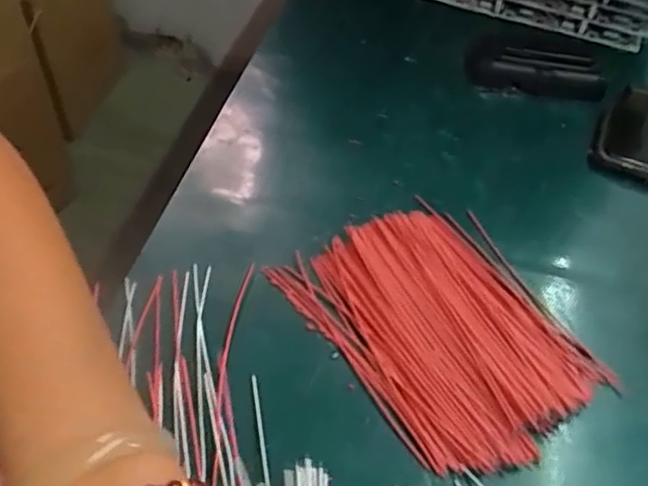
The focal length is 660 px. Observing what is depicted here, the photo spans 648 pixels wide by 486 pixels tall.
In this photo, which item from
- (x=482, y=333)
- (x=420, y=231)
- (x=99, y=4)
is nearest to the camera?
(x=482, y=333)

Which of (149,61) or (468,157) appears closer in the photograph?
(468,157)

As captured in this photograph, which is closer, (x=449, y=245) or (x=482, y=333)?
(x=482, y=333)

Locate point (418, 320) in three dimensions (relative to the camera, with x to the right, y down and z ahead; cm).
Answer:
(5.2, 4.3, 36.0)

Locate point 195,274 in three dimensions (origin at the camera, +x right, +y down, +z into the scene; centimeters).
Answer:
(-7.4, 1.8, 37.7)

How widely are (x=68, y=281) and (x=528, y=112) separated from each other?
0.373 m

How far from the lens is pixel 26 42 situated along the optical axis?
1.172 meters

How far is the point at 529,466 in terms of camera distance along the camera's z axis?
31.6 centimetres

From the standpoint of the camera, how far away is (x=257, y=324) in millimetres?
361

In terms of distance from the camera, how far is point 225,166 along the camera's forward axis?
43.7cm

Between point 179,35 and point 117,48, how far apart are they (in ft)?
0.708

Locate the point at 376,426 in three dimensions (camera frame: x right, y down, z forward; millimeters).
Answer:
(26, 91, 328)

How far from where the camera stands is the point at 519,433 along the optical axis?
319 millimetres

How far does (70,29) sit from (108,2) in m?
0.134

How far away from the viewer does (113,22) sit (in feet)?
5.436

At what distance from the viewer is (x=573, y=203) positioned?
44.1cm

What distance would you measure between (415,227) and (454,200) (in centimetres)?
5.1

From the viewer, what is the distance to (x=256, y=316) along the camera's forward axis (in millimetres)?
364

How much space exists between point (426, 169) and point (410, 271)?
107 mm

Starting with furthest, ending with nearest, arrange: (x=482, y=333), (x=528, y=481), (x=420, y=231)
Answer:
(x=420, y=231), (x=482, y=333), (x=528, y=481)

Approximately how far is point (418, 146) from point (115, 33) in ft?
4.747

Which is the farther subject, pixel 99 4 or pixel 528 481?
pixel 99 4

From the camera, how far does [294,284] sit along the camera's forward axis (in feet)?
1.233
